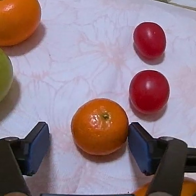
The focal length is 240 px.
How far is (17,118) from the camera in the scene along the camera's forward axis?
0.588ft

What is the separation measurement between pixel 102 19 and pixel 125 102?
0.101 m

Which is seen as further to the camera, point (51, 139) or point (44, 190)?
point (51, 139)

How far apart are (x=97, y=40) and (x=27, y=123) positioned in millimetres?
104

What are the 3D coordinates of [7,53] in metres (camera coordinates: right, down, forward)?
(-0.084, -0.040, 0.215)

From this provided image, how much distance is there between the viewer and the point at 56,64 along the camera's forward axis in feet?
0.694

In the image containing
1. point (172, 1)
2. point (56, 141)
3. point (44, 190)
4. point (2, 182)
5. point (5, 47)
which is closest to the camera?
point (2, 182)

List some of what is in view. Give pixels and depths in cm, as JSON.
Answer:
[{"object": "small mandarin", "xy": [100, 126], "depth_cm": 15.1}]

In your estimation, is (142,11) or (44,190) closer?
(44,190)

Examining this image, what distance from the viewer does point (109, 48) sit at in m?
0.226

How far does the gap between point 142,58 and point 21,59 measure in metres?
0.110

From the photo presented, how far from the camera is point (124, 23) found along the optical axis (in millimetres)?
248

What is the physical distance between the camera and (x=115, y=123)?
0.499ft

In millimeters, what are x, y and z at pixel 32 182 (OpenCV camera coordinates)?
(-42, 57, 154)

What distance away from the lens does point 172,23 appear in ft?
0.846

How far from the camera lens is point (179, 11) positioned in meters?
0.276

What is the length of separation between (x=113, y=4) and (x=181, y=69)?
0.111m

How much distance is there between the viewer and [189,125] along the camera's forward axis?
0.188 metres
